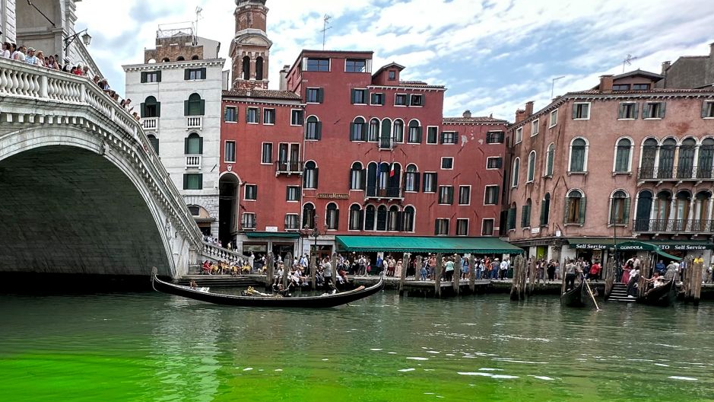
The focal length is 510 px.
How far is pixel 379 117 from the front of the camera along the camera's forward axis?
1086 inches

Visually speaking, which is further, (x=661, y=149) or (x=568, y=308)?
(x=661, y=149)

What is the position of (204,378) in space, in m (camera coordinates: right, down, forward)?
(-2.06, 2.39, 6.70)

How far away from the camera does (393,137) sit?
27.7m

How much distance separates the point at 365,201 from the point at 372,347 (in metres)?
18.5

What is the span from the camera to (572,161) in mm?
25237

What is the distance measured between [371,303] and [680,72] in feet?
72.9

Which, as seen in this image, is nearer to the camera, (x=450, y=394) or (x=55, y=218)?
(x=450, y=394)

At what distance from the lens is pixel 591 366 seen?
8.29 m

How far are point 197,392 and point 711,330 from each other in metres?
12.6

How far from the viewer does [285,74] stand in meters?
31.9

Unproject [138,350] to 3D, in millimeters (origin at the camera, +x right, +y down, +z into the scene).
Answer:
(-3672, 2501, 8266)

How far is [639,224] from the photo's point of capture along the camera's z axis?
81.4ft

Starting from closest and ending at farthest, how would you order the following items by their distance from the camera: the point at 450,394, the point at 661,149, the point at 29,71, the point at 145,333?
the point at 450,394 → the point at 29,71 → the point at 145,333 → the point at 661,149

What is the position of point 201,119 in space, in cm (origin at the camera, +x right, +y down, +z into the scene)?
(-792, -415, 2583)

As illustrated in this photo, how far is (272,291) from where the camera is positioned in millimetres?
17808

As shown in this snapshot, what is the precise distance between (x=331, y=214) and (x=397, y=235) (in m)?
3.77

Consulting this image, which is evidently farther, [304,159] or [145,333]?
[304,159]

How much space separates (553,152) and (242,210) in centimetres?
1582

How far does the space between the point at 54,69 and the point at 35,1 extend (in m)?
7.81

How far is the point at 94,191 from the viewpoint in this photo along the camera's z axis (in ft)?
46.5

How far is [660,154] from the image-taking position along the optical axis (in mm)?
24911

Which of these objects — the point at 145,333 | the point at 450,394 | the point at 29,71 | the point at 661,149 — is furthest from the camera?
the point at 661,149
